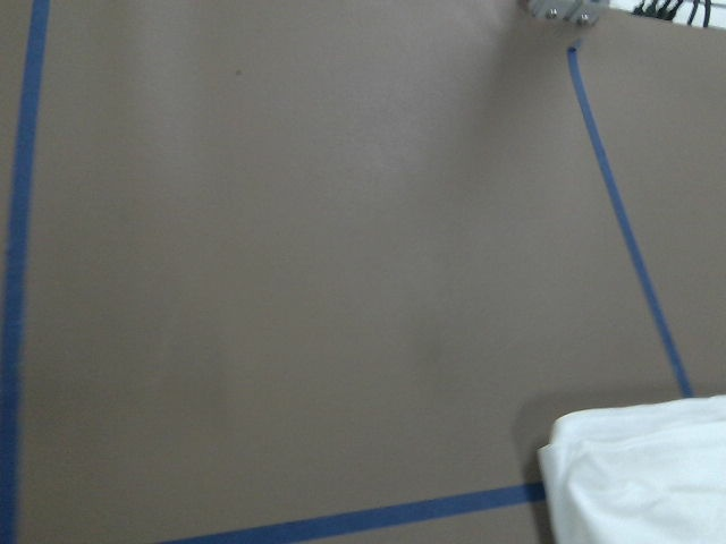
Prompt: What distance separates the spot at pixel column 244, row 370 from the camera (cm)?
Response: 28.4 centimetres.

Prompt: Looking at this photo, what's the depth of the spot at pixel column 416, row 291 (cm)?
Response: 32.8 centimetres.

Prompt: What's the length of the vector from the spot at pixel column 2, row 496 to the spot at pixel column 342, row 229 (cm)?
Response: 21.9 centimetres.

